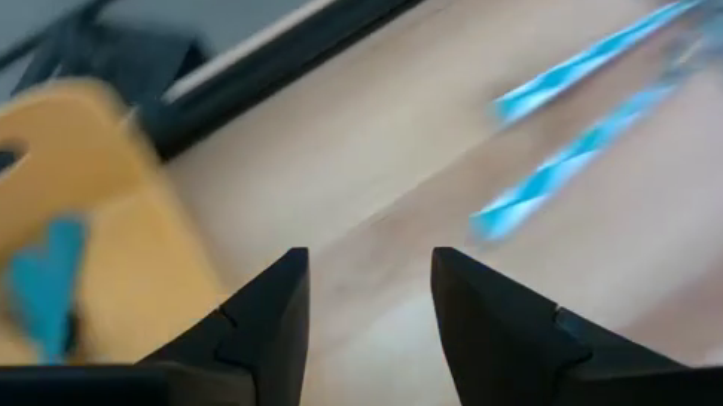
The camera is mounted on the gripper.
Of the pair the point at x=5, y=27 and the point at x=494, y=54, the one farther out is the point at x=5, y=27.
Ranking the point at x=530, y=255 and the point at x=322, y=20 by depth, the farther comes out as the point at x=322, y=20.
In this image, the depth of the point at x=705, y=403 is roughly 4.2 centimeters.
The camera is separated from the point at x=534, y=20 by 27.2 centimeters.
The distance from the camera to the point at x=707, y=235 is 22.1 centimeters.
